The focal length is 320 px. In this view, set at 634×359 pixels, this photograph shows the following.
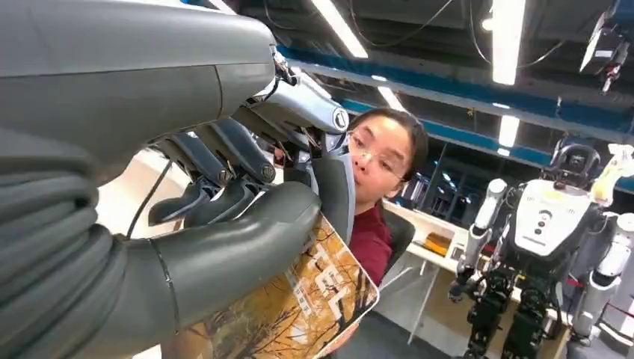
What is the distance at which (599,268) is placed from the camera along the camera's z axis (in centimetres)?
135.8

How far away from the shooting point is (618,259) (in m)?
1.329

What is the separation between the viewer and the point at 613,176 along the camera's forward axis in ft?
4.607

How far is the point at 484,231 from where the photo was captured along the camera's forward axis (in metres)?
1.721

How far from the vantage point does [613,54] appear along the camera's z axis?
1537 mm

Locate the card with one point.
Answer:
[299, 307]

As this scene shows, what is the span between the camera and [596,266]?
1370 millimetres

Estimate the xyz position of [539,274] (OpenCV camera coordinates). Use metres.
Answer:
(1.020, 0.436, 1.490)

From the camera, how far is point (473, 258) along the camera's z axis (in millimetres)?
1734

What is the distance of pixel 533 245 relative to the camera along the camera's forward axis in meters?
1.474

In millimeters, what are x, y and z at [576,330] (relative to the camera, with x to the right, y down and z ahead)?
(1124, 662, 1399)
